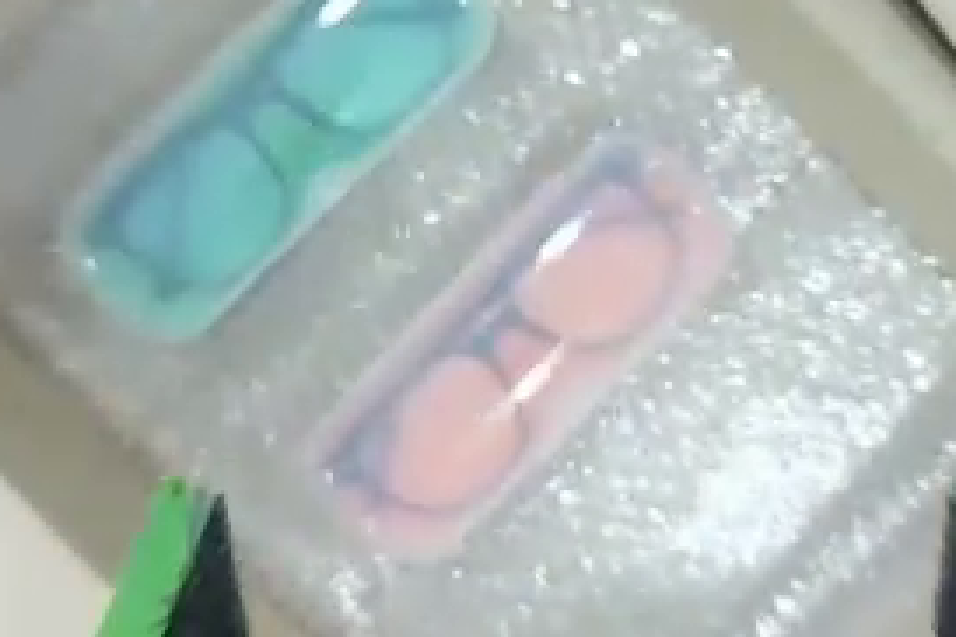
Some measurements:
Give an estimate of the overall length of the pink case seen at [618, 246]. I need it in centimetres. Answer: About 16.9 centimetres
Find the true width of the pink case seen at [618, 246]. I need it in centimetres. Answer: About 6.4 centimetres
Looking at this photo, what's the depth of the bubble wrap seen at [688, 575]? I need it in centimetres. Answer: About 42.8 centimetres
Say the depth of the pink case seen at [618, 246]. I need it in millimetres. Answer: About 432 millimetres
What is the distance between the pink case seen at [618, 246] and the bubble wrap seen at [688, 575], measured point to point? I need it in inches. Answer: About 4.7 inches
